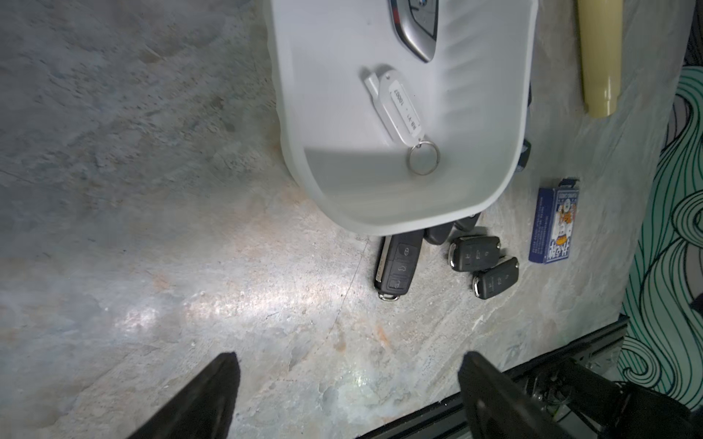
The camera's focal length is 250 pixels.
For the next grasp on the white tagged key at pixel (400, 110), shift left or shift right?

Right.

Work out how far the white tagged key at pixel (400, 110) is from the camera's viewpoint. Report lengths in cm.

18.2 centimetres.

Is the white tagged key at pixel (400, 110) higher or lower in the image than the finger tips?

Higher.

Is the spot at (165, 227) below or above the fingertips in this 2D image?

Above.

